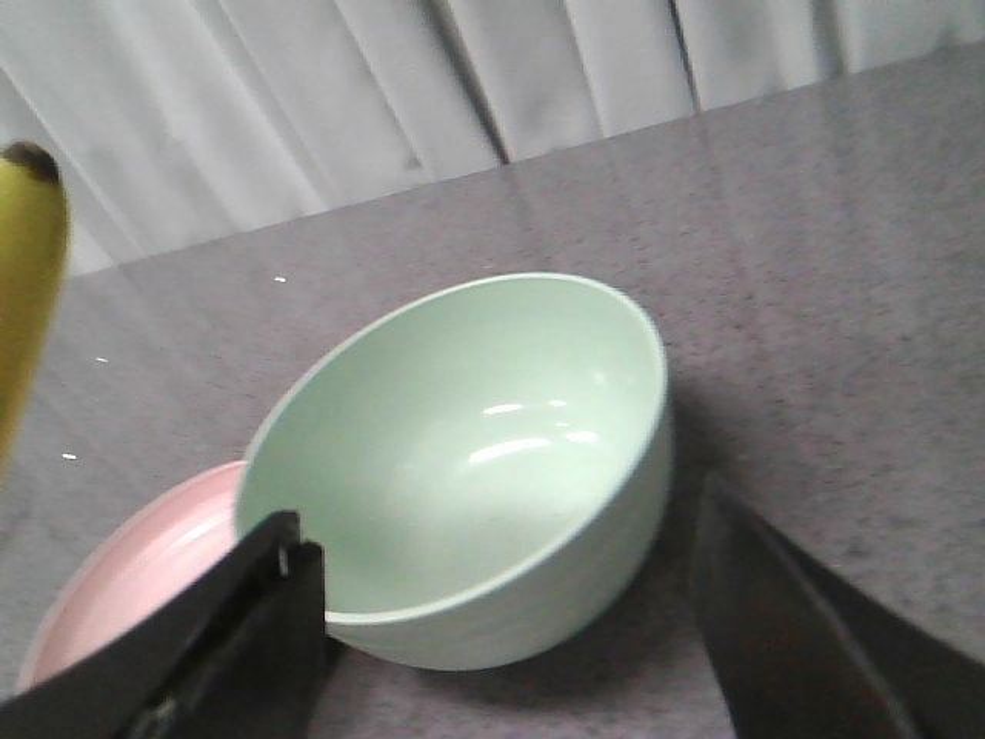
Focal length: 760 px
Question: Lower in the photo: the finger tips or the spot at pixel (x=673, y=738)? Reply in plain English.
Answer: In the photo, the spot at pixel (x=673, y=738) appears lower than the finger tips.

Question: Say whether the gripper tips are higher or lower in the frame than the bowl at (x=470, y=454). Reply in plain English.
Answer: In the frame, the gripper tips appear lower than the bowl at (x=470, y=454).

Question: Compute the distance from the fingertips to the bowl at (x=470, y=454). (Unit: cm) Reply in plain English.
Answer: The Euclidean distance from the gripper fingertips to the bowl at (x=470, y=454) is 30 centimeters.

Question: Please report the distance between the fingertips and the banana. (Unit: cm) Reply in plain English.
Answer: The Euclidean distance from the gripper fingertips to the banana is 20 centimeters.

